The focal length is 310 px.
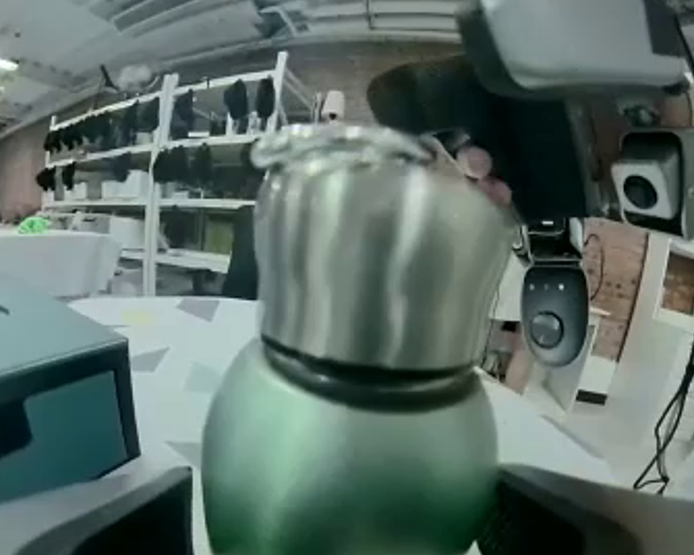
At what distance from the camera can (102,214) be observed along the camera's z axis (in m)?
2.395

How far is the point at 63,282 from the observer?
943mm

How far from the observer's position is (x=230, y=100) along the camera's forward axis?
6.213 feet

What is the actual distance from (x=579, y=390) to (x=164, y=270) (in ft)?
11.448

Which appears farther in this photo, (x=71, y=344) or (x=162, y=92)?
(x=162, y=92)

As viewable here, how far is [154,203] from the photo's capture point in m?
2.189

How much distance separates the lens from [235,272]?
1767mm

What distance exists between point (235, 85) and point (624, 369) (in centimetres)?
345.6

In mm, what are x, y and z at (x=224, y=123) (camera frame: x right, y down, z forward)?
(-883, -1148, 2123)

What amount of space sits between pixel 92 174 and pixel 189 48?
5.083ft

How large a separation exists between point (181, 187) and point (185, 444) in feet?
8.377

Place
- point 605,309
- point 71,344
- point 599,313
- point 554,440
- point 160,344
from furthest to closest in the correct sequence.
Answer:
point 605,309, point 599,313, point 160,344, point 554,440, point 71,344

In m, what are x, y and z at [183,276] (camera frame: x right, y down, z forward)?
(-1.314, -0.030, 2.347)

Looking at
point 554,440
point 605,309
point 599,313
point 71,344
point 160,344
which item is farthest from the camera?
point 605,309

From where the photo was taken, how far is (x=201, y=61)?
9.001 feet

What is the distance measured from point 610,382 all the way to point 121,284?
164.63 inches

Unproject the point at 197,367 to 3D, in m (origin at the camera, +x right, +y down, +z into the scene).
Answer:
(-0.135, 0.079, 0.257)

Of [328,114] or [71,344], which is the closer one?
[71,344]

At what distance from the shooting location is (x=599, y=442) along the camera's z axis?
1.457 metres

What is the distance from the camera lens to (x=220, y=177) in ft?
7.117

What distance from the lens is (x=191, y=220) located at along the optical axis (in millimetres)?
2488

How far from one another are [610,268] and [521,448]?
258.7 cm

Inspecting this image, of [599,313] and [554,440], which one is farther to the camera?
[599,313]
